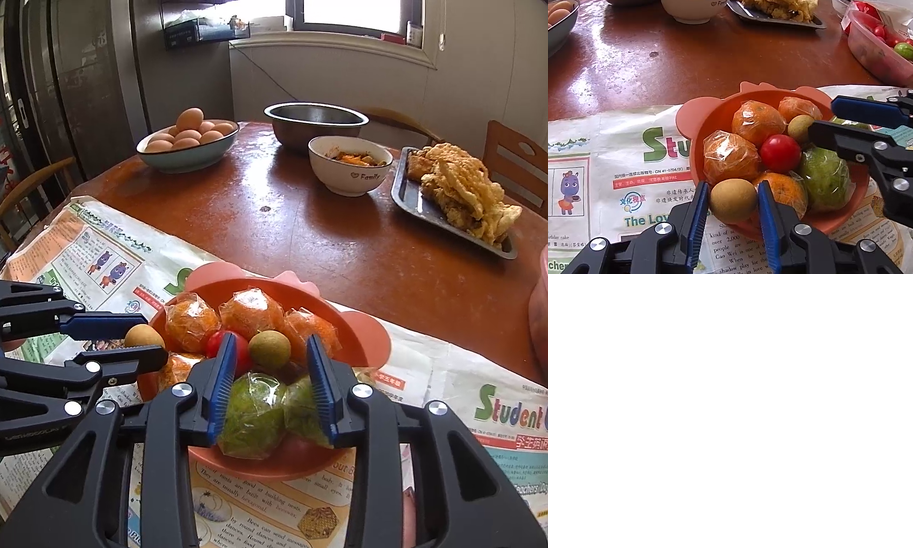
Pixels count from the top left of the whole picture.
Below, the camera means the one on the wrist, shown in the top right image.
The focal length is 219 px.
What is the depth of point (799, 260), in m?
0.067
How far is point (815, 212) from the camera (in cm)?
15.1
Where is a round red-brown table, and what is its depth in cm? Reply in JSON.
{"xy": [679, 62], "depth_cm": 24.8}
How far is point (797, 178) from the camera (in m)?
0.147
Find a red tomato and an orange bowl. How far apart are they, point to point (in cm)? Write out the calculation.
Red tomato: at (781, 153), depth ~ 14.8 cm
Orange bowl: at (697, 123), depth ~ 16.4 cm
Difference in the image plane ~ 6.4 cm
Depth difference = 16.4 - 14.8 = 1.6 cm
Total distance = sqrt(difference in the image plane**2 + depth difference**2) = sqrt(6.4**2 + 1.6**2) = 6.6 cm
